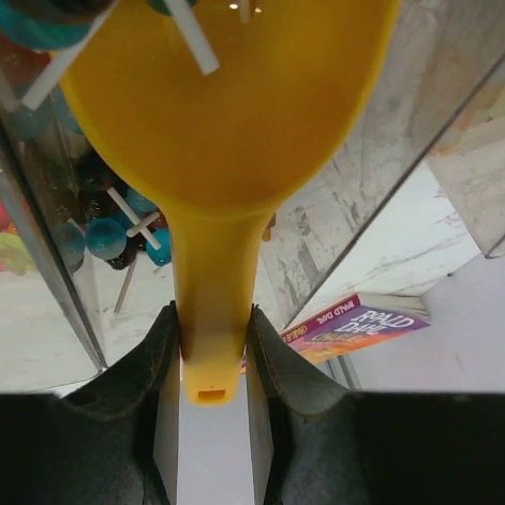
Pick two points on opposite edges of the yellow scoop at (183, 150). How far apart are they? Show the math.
Physical span ~ 4.3 cm
Edges: (67, 98), (286, 197)
Apparent span = sqrt((286 - 67)**2 + (197 - 98)**2) = 240 px
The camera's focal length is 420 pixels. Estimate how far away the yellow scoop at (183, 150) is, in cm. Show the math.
Depth = focal length * physical span / apparent span = 420 * 4.3 / 240 = 7.5 cm
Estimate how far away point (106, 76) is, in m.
0.069
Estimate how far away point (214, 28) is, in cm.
7.5
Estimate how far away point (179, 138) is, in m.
0.077
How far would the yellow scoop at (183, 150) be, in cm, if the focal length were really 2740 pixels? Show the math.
Depth = focal length * physical span / apparent span = 2740 * 4.3 / 240 = 49.1 cm
